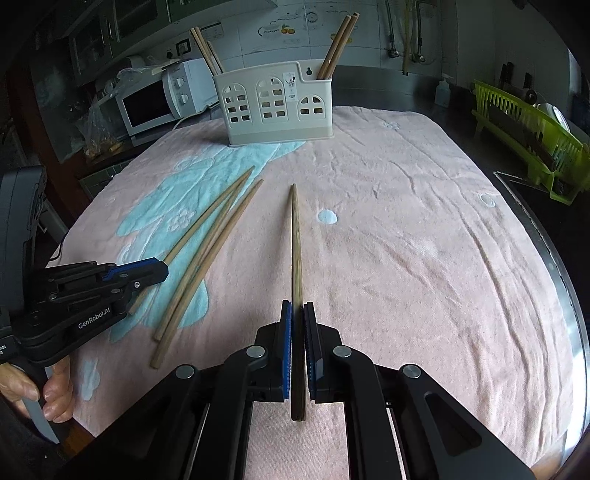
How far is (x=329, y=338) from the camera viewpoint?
0.090 meters

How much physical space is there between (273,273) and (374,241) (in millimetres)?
94

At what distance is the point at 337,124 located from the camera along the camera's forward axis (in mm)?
406

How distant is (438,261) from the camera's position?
173 millimetres

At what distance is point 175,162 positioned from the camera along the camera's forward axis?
0.379 metres

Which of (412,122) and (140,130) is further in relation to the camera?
(140,130)

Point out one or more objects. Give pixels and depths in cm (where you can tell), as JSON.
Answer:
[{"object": "pink towel", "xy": [405, 240], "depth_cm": 19.2}, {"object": "white microwave", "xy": [155, 103], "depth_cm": 67.6}, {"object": "green dish rack", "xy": [521, 146]}, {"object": "cream utensil holder", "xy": [277, 107], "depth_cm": 31.8}]

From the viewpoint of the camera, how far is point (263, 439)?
0.335 feet

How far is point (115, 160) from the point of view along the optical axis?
70.5cm

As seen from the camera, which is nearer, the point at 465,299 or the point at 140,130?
the point at 465,299

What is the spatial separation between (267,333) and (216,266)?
12.1 cm

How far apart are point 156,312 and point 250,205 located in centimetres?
15.3

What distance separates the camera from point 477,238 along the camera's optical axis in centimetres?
18.3

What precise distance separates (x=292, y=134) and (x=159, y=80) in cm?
75.8

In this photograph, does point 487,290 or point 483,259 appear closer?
point 487,290

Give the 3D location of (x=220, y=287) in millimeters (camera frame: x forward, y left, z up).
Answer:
(183, 62, -30)

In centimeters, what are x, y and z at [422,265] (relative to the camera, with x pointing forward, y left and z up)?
(17.3, -11.0, -1.2)

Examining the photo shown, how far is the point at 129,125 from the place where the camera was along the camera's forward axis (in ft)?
2.466
